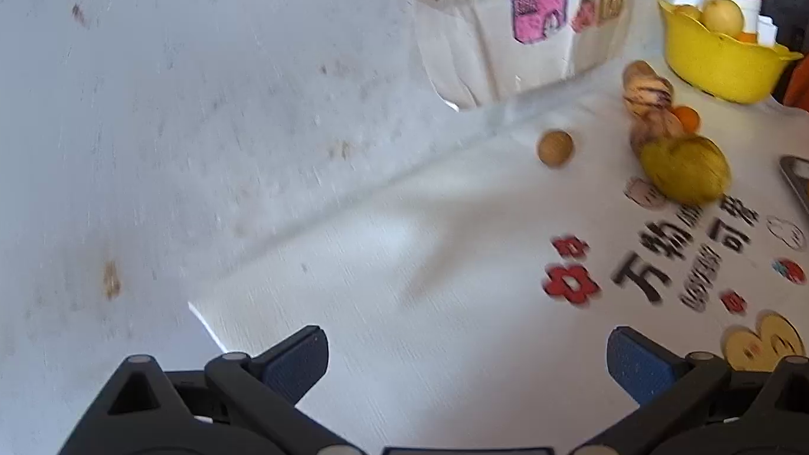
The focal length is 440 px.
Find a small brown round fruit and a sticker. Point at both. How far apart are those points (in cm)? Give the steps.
Small brown round fruit: at (556, 146), depth ≈ 31.4 cm
Sticker: at (789, 268), depth ≈ 25.4 cm
Gap in the image plane ≈ 19.1 cm
Depth gap = 31.4 - 25.4 = 6.0 cm
Total distance = √(gap in the image plane² + depth gap²) = √(19.1² + 6.0²) = 20.0 cm
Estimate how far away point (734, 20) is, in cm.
41.2
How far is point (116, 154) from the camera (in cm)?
13.8
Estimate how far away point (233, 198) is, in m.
0.199
